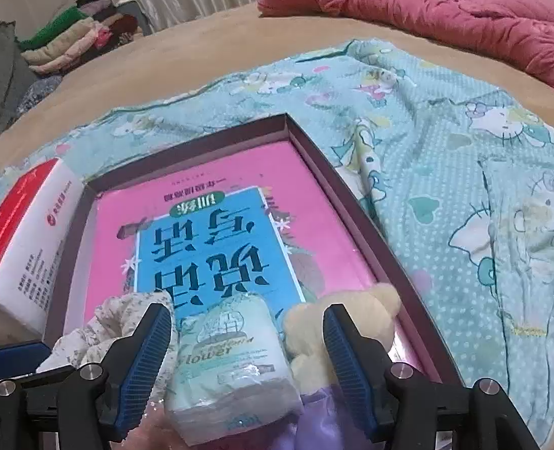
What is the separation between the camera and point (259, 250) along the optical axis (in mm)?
218

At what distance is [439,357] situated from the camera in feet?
0.407

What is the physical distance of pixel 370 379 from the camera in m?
0.073

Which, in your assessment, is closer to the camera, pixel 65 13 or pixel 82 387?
pixel 82 387

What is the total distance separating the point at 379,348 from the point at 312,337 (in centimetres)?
5.3

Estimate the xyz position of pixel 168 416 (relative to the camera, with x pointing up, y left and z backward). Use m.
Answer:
(-0.076, 0.041, -0.102)

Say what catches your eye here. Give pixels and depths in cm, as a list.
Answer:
- shallow box [336,181]: 22.2 cm
- cream floral scrunchie [114,322]: 15.6 cm
- purple dress [330,438]: 9.5 cm
- big red-and-white tissue pack [12,246]: 16.4 cm
- pink book [204,230]: 24.1 cm
- small green tissue pack [230,362]: 11.1 cm

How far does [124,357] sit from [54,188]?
23.2 centimetres

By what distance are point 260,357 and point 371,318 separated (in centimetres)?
5.1

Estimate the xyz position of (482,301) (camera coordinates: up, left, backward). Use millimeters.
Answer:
(-45, -125, -155)

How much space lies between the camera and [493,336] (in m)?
0.140

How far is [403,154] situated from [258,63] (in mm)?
394

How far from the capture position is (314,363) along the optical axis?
0.402 feet

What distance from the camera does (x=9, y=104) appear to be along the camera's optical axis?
97.6 centimetres

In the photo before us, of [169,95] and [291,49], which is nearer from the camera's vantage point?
[169,95]

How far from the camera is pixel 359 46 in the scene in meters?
0.460

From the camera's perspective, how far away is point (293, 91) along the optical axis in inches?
16.10

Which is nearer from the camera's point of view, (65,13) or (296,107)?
(296,107)
